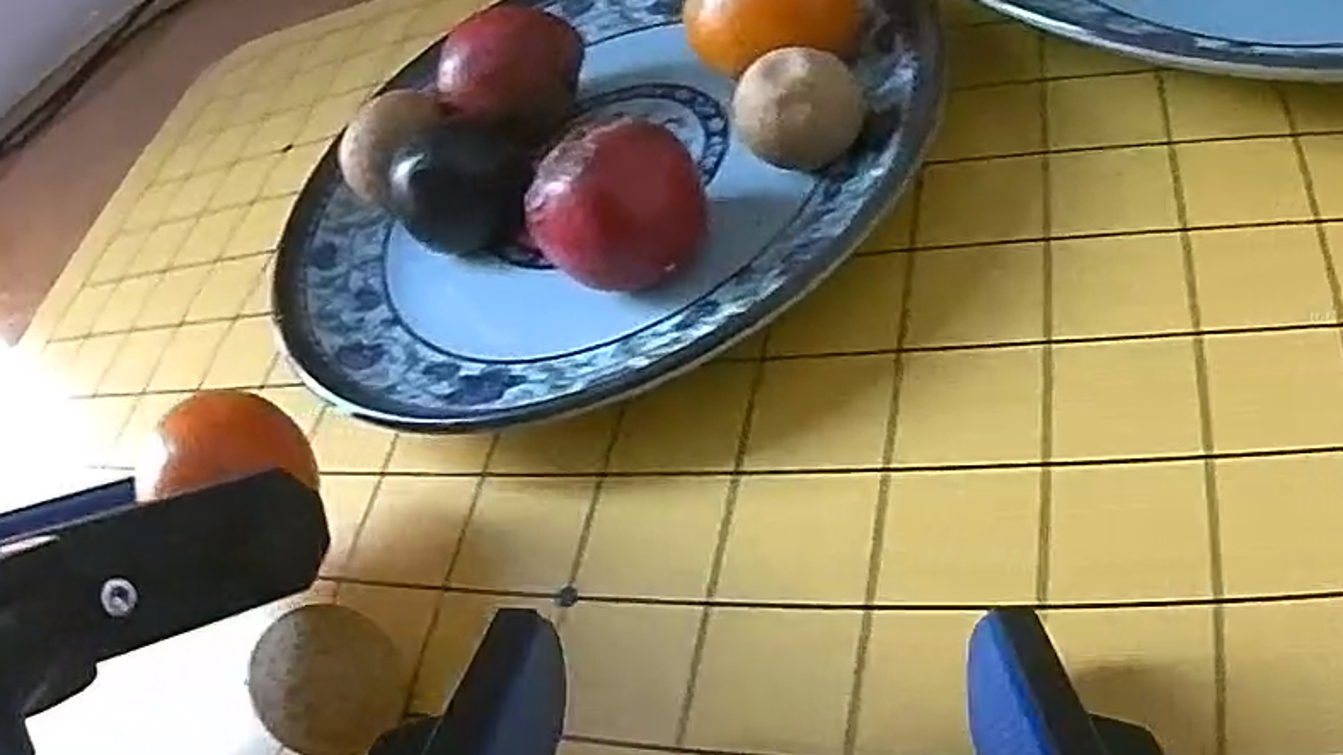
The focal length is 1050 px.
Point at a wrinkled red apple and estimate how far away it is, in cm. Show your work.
Pixel: (612, 207)
Opposite edges: (524, 205), (706, 205)
Size in pixels = 706 - 524 = 182 px
Real size: about 3.1 cm
Distance = focal length * real size / size in pixels = 1050 * 3.1 / 182 = 17.9 cm
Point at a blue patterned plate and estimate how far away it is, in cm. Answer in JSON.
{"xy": [413, 336], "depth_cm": 20.1}
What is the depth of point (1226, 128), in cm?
17.9
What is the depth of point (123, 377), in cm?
24.1
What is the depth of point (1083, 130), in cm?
18.9
